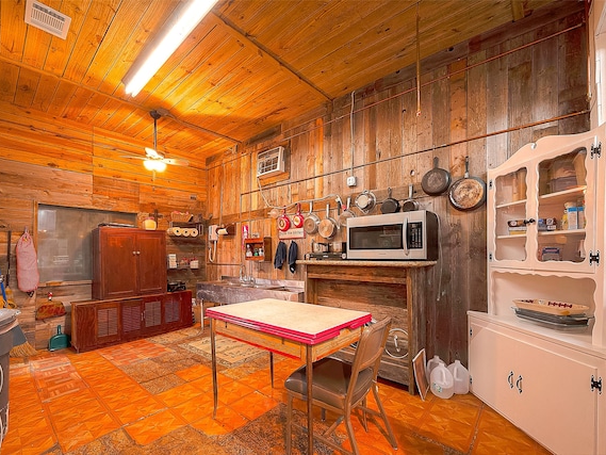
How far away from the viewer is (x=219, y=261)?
5701 mm

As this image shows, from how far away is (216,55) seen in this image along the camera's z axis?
9.85 ft

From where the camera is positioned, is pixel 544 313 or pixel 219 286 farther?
pixel 219 286

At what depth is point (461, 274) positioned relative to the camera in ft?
9.45

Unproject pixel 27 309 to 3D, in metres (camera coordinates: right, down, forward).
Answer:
(-3.81, 1.13, 3.90)

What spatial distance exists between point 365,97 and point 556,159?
2.17m

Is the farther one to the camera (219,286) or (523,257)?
(219,286)

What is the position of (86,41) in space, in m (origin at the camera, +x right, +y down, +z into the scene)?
(-2.10, -1.81, 2.75)

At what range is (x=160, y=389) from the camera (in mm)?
2798

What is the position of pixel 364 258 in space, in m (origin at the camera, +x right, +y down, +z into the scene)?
(0.68, 0.34, 3.16)

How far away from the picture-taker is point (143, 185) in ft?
17.1

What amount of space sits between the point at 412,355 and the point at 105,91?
4702mm

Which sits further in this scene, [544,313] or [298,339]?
[544,313]

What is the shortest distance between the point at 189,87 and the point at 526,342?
4.29m

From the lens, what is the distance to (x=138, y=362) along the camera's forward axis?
137 inches

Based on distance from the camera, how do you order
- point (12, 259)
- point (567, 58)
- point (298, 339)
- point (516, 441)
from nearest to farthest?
point (298, 339) < point (516, 441) < point (567, 58) < point (12, 259)

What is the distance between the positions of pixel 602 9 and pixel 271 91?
3.02 meters

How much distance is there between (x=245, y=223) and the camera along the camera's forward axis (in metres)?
5.26

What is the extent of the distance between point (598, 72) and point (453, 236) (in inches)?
62.2

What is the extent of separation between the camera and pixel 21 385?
2896 mm

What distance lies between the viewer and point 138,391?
2753mm

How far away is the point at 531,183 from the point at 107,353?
5.15 m

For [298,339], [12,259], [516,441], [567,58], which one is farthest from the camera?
[12,259]
